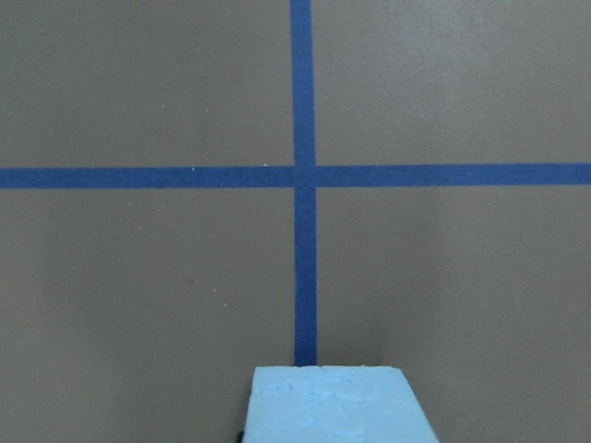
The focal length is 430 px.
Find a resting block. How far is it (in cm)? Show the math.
Position in the image: (308, 403)
Edges: (249, 404), (418, 404)
Apparent size = 418 − 249 = 169 px
Real size ≈ 5.6 cm
Depth = focal length × real size / apparent size = 430 × 5.6 / 169 = 14.2 cm
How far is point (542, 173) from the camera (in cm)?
19.1
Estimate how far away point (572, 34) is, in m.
0.194
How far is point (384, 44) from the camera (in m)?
0.198
